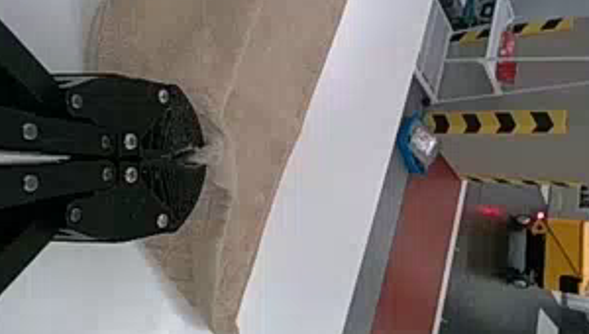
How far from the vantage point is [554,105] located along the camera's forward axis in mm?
2046

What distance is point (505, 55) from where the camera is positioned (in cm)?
211.8

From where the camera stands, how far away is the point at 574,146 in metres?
2.13

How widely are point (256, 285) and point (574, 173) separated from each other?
2612 mm

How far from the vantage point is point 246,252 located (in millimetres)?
420

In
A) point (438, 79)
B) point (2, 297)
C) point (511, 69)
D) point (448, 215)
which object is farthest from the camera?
point (448, 215)

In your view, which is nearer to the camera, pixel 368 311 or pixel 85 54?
pixel 85 54

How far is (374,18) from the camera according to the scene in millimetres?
591

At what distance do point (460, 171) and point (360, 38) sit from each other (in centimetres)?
257.7

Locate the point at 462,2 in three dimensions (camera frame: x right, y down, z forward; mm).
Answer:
(1121, -1100, 2704)

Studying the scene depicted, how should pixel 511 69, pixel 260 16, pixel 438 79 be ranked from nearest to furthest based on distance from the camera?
1. pixel 260 16
2. pixel 511 69
3. pixel 438 79

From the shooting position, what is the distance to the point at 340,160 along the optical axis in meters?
0.54

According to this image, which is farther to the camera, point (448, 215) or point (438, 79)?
point (448, 215)

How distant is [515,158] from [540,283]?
2.47m

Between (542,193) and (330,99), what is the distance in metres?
6.12

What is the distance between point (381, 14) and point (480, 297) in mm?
3653

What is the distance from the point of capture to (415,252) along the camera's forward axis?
2583 mm

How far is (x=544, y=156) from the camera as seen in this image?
7.622 ft

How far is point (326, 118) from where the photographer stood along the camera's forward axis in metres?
0.52

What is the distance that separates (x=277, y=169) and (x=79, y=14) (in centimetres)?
21.6

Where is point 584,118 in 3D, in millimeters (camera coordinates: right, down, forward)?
(1432, -237, 1937)

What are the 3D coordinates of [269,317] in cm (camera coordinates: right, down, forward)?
(-2.4, 15.8, 45.8)

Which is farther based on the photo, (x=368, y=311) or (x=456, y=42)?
(x=456, y=42)
